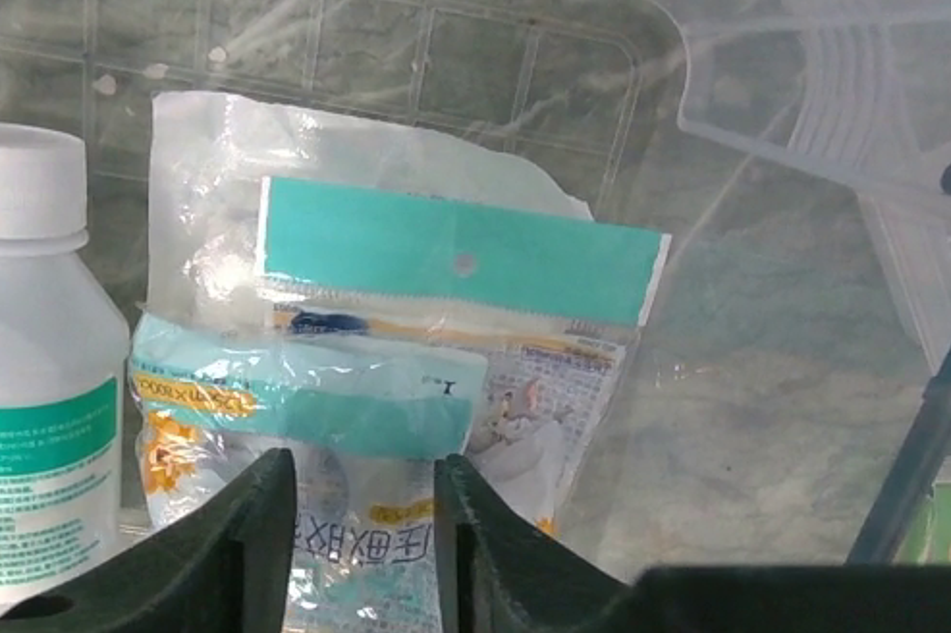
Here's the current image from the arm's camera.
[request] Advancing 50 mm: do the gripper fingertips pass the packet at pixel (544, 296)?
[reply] yes
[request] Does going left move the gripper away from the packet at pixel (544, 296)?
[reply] yes
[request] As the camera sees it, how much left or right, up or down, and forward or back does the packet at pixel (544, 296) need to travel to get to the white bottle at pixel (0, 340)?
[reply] left: 99 mm, down: 9 mm and back: 18 mm
